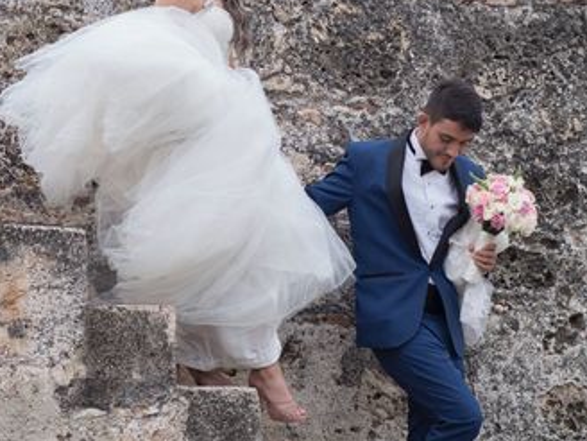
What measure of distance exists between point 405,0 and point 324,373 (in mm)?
1559

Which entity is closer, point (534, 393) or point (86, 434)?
point (86, 434)

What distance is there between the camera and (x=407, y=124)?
668 cm

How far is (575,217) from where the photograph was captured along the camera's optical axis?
268 inches

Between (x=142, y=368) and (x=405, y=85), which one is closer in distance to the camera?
(x=142, y=368)

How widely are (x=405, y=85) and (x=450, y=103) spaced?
29.3 inches

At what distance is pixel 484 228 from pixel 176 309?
1.18 metres

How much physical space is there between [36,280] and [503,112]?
7.50 ft

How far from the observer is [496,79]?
6791 millimetres

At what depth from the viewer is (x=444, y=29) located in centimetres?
676

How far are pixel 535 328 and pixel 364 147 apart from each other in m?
1.14

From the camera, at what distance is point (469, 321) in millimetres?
6236

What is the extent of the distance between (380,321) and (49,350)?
4.22ft

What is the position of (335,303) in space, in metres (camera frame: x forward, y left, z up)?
(6.54, -0.17, -0.33)

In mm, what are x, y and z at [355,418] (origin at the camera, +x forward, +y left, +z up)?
(6548, -246, -786)

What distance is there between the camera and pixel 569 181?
682 centimetres

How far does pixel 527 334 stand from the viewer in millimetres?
6699

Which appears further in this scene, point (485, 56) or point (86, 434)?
point (485, 56)

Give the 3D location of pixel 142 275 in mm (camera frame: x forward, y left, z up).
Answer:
(5584, 513, -185)

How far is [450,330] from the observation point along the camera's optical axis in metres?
6.13

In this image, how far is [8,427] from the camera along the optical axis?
213 inches
